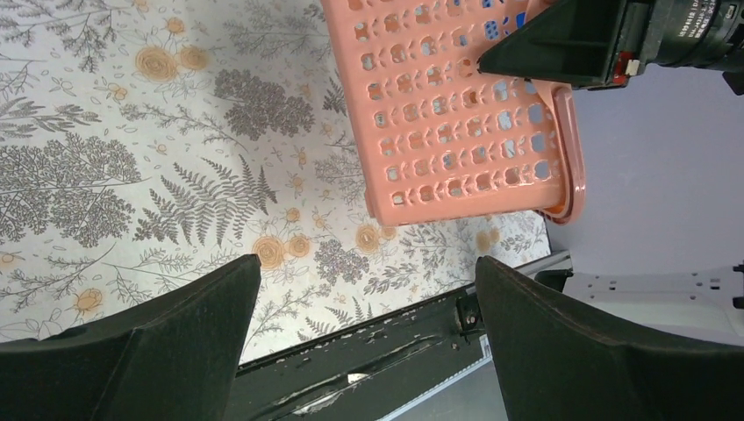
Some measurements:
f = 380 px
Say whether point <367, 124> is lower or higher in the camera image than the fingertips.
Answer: higher
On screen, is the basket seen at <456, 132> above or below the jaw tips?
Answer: above
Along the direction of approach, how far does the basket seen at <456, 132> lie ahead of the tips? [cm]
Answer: 15.5
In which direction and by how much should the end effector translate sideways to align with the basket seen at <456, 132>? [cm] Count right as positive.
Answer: 6.6
